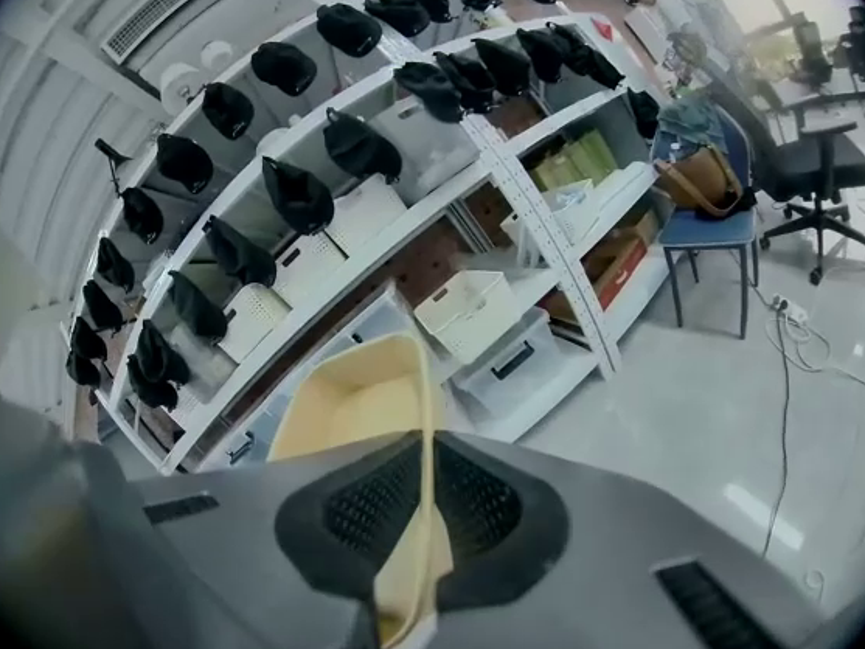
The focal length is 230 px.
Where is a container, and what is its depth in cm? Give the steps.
Pixel: (474, 308)
Endpoints: (438, 340), (505, 280)
Size in the image = √((505 − 438)² + (340 − 280)²) = 90 px
Real size ≈ 23.4 cm
Distance from the camera = focal length × real size / size in the image = 230 × 23.4 / 90 = 59.8 cm
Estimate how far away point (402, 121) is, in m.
0.500
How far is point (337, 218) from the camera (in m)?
0.622
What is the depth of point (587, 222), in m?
0.713
